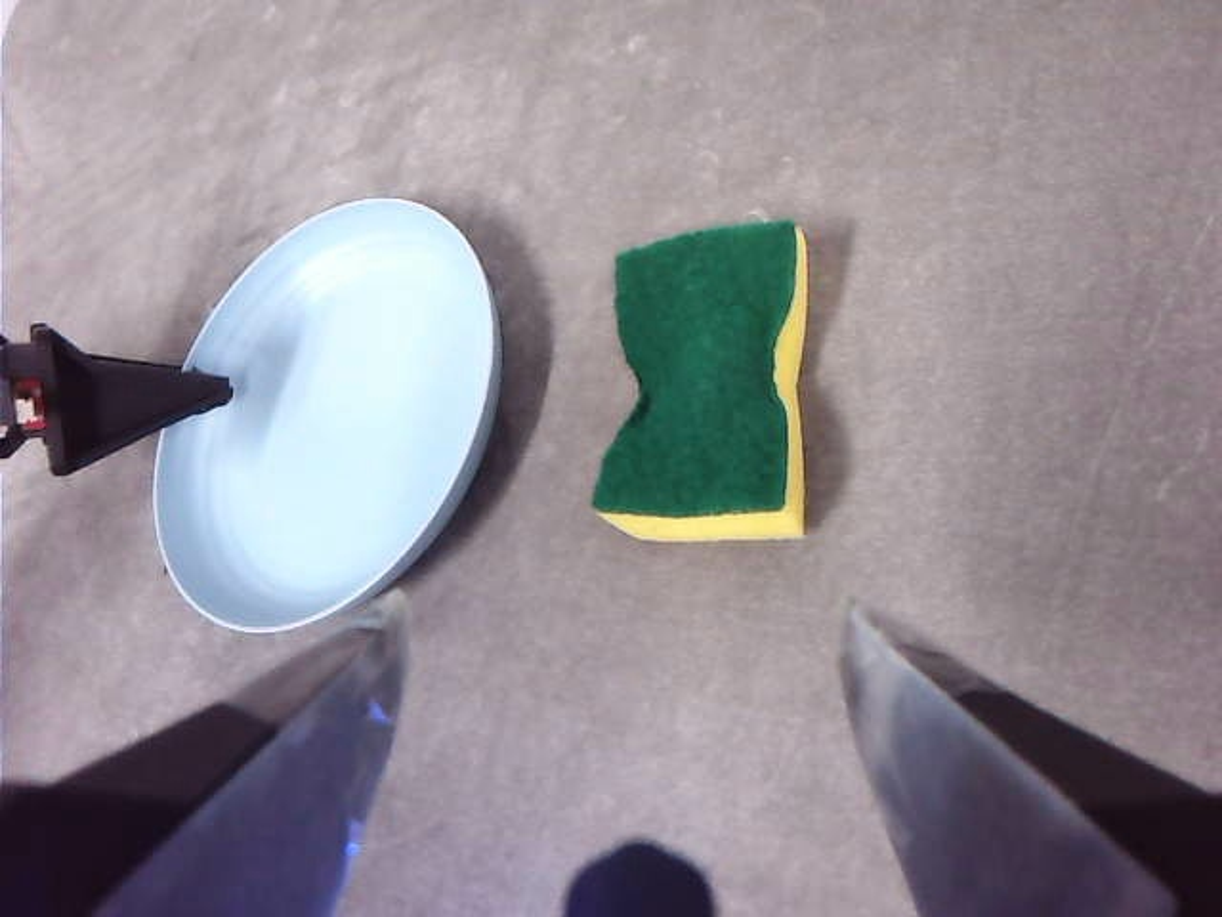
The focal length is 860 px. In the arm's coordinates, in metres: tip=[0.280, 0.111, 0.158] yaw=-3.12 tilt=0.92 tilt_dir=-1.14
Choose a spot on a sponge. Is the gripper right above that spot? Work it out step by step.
Sponge: pixel (701, 467)
Where the gripper would land: (852, 740)
Error right in the picture ≈ -0.029 m
Error up in the picture ≈ 0.078 m
Picture right, in the arm's axes = (cos(yaw), sin(yaw)) = (cos(-3.12), sin(-3.12)) = (-1.000, -0.022)
Picture up, in the arm's axes = (-sin(yaw), cos(yaw)) = (0.022, -1.000)
Move = error right × picture right + error up × picture up = -0.029 × (-1.000, -0.022) + 0.078 × (0.022, -1.000) = (0.031, -0.077) m
New position = tip + move = (0.280, 0.111) + (0.031, -0.077) = (0.311, 0.034) m
Length of the move = √(0.031² + (-0.077)²) = 0.083 m
Lined up (within 0.02 m)? 0.083 ≥ 0.02, so no
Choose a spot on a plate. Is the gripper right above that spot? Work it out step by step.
Plate: pixel (298, 495)
Where the gripper would land: (852, 740)
Error right in the picture ≈ -0.240 m
Error up in the picture ≈ 0.119 m
Picture right, in the arm's axes = (cos(yaw), sin(yaw)) = (cos(-3.12), sin(-3.12)) = (-1.000, -0.022)
Picture up, in the arm's axes = (-sin(yaw), cos(yaw)) = (0.022, -1.000)
Move = error right × picture right + error up × picture up = -0.240 × (-1.000, -0.022) + 0.119 × (0.022, -1.000) = (0.243, -0.114) m
New position = tip + move = (0.280, 0.111) + (0.243, -0.114) = (0.523, -0.003) m
Length of the move = √(0.243² + (-0.114)²) = 0.268 m
Lined up (within 0.02 m)? 0.268 ≥ 0.02, so no
